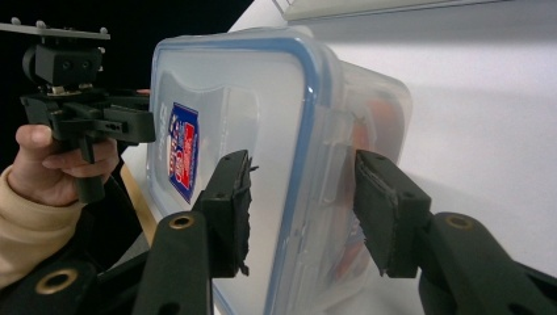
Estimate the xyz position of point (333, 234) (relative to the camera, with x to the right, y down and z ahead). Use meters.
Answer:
(0.019, 0.027, 0.099)

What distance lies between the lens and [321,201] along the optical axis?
0.296 ft

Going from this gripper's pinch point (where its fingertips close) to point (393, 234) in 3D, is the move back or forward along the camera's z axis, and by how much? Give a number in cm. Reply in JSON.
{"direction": "back", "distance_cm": 4.1}

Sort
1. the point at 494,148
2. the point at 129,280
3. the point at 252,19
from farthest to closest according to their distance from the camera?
1. the point at 252,19
2. the point at 494,148
3. the point at 129,280

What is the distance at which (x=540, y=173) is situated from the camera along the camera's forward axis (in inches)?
5.49

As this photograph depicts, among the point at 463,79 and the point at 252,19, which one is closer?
the point at 463,79

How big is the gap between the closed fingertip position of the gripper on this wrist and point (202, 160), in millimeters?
92

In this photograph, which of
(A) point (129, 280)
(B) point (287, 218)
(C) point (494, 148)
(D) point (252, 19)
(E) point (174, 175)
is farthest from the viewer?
(D) point (252, 19)

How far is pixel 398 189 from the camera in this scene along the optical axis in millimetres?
72

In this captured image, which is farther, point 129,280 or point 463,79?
point 463,79

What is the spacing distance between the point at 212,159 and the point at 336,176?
3.94 inches

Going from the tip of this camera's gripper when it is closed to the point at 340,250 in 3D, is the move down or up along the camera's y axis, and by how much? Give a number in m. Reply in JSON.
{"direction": "down", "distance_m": 0.029}

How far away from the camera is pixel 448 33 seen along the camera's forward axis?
21.5 cm

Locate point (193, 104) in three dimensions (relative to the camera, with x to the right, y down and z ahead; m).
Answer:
(-0.056, -0.035, 0.191)

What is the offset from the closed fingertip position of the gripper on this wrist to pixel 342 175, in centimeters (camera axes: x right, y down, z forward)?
(1.2, -0.1, -1.8)

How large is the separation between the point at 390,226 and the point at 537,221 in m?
0.110

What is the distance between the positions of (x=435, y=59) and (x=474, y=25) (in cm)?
3.5

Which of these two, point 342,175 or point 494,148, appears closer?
point 342,175

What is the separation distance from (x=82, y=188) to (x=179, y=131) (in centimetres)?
14.7

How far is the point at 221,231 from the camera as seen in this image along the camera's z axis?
0.070m

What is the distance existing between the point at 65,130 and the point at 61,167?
0.221ft

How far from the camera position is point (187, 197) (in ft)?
0.687

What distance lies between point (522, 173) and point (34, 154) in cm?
35.1

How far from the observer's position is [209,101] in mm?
173

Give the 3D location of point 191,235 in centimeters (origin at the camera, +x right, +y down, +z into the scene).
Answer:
(-1.7, 1.6, 5.7)

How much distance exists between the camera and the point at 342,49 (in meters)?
0.285

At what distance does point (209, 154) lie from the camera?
176 millimetres
